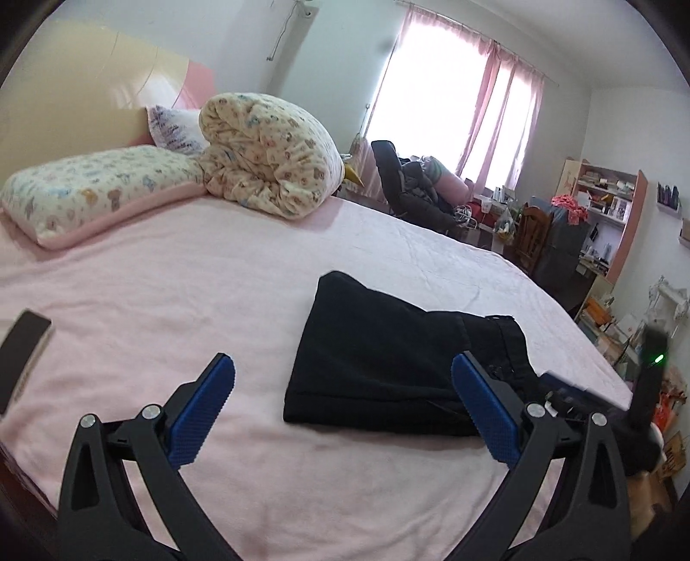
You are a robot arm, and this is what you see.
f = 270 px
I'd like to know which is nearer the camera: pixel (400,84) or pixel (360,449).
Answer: Pixel (360,449), it seems.
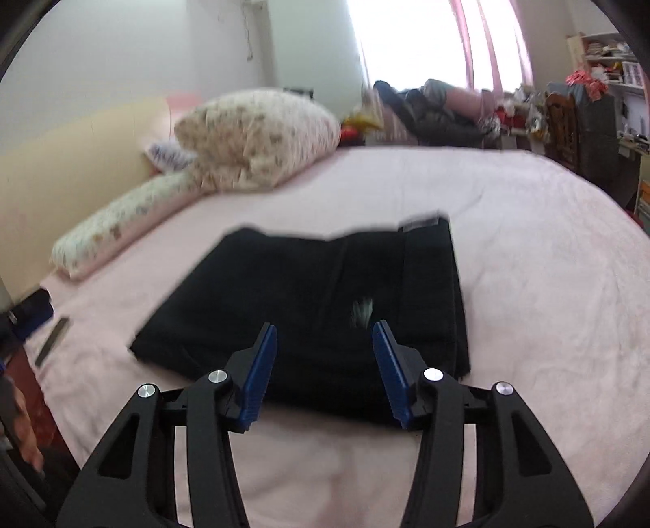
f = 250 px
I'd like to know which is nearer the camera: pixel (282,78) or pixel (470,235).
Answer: Pixel (470,235), it seems.
